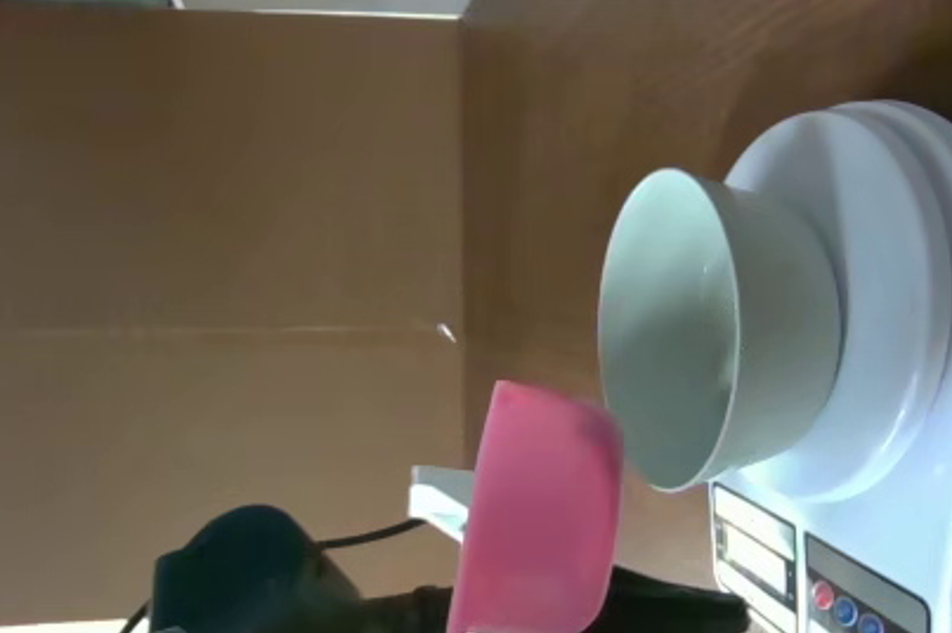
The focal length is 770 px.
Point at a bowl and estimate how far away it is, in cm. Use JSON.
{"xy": [700, 379], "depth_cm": 33.9}
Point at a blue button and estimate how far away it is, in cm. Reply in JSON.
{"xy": [875, 631], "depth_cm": 27.7}
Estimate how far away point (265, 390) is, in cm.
106.0
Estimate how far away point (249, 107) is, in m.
1.007
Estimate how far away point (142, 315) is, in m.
1.016
